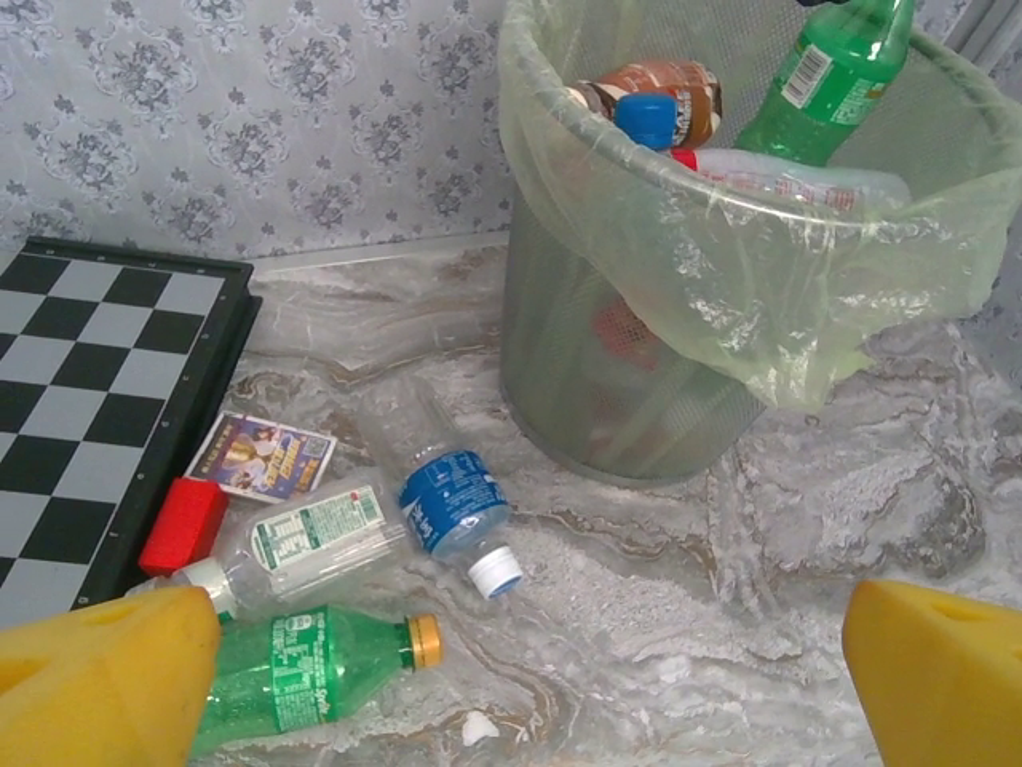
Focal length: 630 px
(1) Does a tool sliding straight from the blue-labelled bottle seen at (452, 502) to the green bottle seen at (850, 55) move toward the image's left edge?
Solution: no
(2) Hooking the chessboard seen at (122, 342) and towing it leftward across the picture would take it which way, toward the centre or away from the centre?
Solution: away from the centre
(3) Along the camera's left-right direction, which way would the blue-labelled bottle seen at (452, 502) have to move to get farther from the green bottle seen at (850, 55): right or left?
Solution: left
(4) Between the red block seen at (194, 510) and the image centre, which has the larger pixel x-coordinate, the object or the centre?
Solution: the centre
